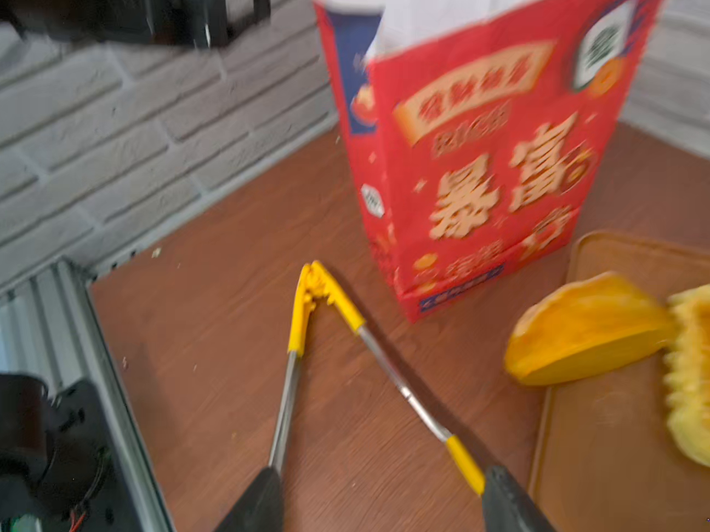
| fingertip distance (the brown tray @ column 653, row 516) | 31.0 cm |
